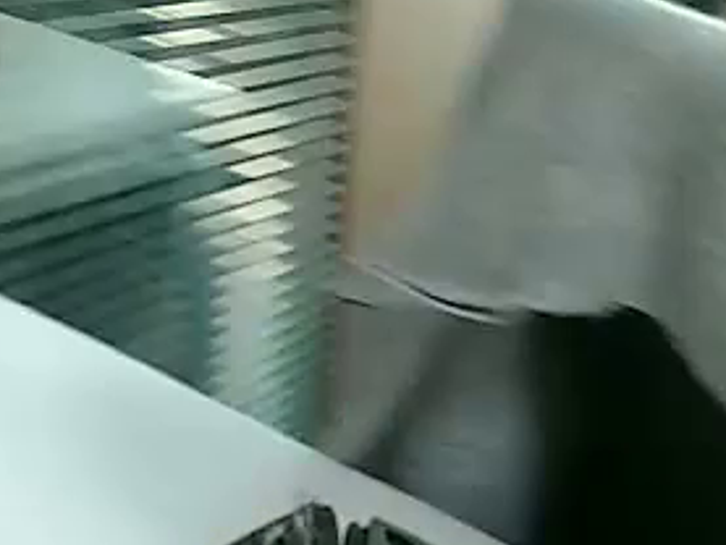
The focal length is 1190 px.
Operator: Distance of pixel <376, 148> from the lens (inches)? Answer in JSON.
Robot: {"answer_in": 45.7}
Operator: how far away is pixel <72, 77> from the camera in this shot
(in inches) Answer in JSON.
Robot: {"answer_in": 40.4}
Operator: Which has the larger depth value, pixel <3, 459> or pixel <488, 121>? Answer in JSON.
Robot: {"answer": "pixel <3, 459>"}
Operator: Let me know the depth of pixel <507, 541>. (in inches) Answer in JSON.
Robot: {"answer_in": 21.4}
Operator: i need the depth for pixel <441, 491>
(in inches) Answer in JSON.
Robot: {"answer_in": 21.5}
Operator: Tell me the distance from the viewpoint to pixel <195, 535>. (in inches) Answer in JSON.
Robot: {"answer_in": 20.4}
